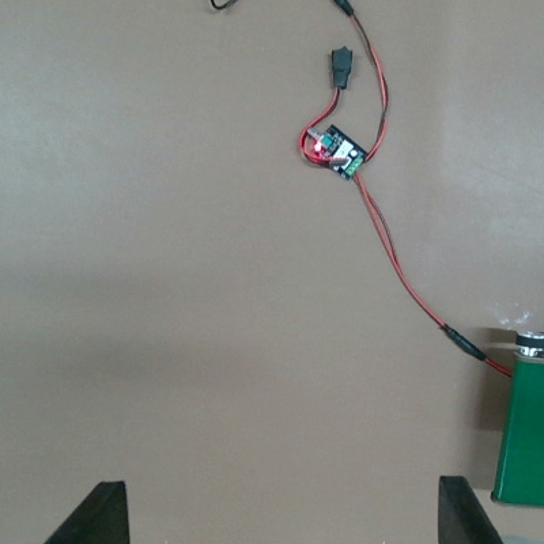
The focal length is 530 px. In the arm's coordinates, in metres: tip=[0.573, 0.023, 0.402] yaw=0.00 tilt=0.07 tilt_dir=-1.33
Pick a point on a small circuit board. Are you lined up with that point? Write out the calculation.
Small circuit board: pixel (339, 150)
Where the gripper would land: (304, 291)
Offset right in the image ~ 0.040 m
Offset up in the image ~ 0.147 m
Image right, in the arm's axes = (cos(yaw), sin(yaw)) = (cos(0.00), sin(0.00)) = (1.000, 0.000)
Image up, in the arm's axes = (-sin(yaw), cos(yaw)) = (0.000, 1.000)
Move = offset right * image right + offset up * image up = 0.040 * (1.000, 0.000) + 0.147 * (0.000, 1.000) = (0.040, 0.147) m
Goal = tip + move = (0.573, 0.023) + (0.040, 0.147) = (0.613, 0.170) m
Distance to move = sqrt(0.040**2 + 0.147**2) = 0.152 m
Lined up (within 0.02 m)? 0.152 >= 0.02, so no
